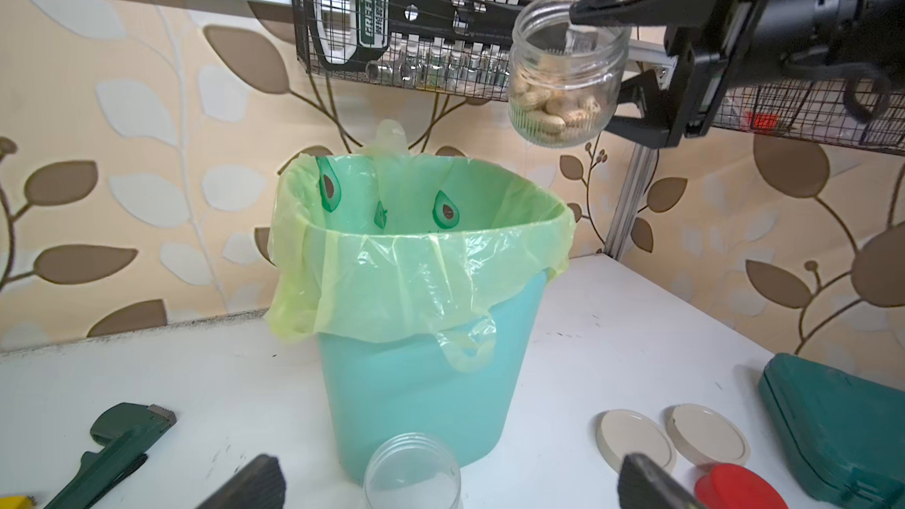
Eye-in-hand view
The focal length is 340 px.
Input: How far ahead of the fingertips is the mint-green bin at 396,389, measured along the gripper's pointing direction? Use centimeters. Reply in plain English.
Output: Looking down the gripper's axis, the fingertips are behind the mint-green bin at 396,389 by 13.4 cm.
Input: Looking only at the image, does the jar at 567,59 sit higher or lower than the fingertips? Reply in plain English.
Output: In the image, the jar at 567,59 appears higher than the fingertips.
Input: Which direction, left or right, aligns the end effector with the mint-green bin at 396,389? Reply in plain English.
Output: Relative to my fingers, the mint-green bin at 396,389 is on my left.
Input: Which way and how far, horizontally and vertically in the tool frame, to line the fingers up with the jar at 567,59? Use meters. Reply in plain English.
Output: To line the gripper up with the jar at 567,59 in its own frame, it should move 0.081 m right and 0.108 m up.
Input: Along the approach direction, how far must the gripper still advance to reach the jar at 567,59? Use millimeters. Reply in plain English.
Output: The fingertips would draw even with the jar at 567,59 after a forward move of 215 mm.
